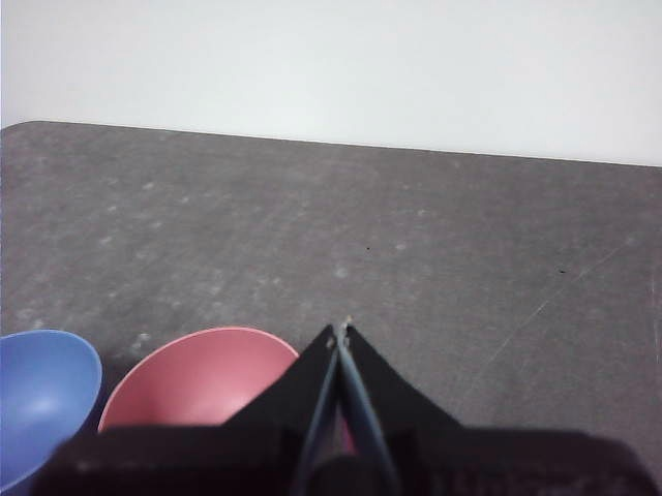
Q1. How far away does the blue bowl at (42, 398) sit from the point where this was shot?
A1. 16.2 inches

Q2. For this image, is the red bowl at (201, 376) less than 22 inches away from the camera?
A2. yes

Q3. Checking: how far is the blue bowl at (42, 398) from pixel (319, 23)?
A3. 23.8 inches

